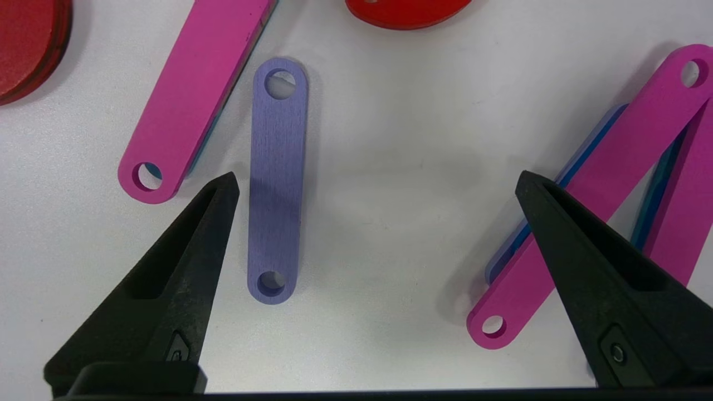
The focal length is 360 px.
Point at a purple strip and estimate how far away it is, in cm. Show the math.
Location: (276, 181)
Endpoints: (272, 304), (282, 57)
Apparent span = √((282 - 272)² + (304 - 57)²) = 247 px
Actual span ≈ 8.8 cm
Depth = focal length × actual span / apparent span = 360 × 8.8 / 247 = 12.8 cm
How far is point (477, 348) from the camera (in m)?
0.151
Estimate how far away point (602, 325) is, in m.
0.080
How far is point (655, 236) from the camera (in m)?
0.135
